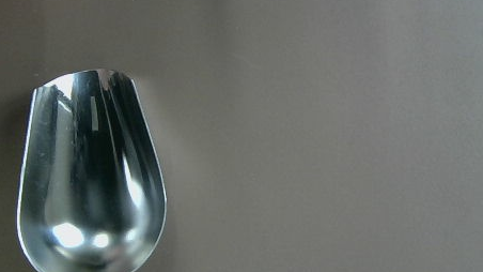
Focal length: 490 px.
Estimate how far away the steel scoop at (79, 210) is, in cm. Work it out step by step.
Actual span ≈ 9.7 cm
Endpoints: (17, 210), (166, 210)
Span in the image = 166 - 17 = 149 px
Depth = focal length · actual span / span in the image = 490 · 9.7 / 149 = 31.9 cm
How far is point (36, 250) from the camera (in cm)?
32.0
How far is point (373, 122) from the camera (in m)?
0.374
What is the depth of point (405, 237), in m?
0.373
